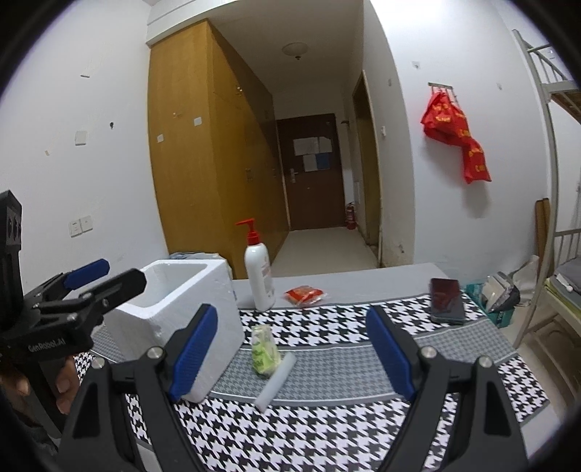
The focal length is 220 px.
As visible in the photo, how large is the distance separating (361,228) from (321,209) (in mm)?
913

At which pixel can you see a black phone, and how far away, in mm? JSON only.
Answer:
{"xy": [446, 300], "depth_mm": 372}

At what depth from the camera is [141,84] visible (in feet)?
3.71

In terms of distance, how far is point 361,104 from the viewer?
222.0cm

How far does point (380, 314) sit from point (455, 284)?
0.46m

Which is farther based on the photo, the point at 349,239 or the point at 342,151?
the point at 342,151

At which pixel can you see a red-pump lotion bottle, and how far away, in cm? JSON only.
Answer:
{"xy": [259, 276], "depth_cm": 45.2}

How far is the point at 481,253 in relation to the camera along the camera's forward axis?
120.5 centimetres

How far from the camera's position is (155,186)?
1.50 metres

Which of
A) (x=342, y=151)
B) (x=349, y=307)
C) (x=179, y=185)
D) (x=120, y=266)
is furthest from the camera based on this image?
(x=342, y=151)

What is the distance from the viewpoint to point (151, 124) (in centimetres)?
133.3

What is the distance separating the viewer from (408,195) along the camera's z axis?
4.239 feet

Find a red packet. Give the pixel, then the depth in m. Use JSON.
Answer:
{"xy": [304, 295], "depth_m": 0.478}

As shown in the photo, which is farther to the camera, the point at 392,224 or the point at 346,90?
the point at 346,90

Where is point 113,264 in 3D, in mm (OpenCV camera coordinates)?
(-1133, 111, 1083)

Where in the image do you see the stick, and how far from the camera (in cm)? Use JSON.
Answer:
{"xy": [276, 381], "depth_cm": 27.2}

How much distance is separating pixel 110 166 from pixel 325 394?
1635mm

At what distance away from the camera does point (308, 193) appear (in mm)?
3896

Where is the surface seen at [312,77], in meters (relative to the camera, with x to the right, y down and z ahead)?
(0.340, -2.665, 2.745)

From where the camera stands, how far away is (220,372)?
0.30 meters

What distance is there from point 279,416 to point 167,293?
31.2 cm
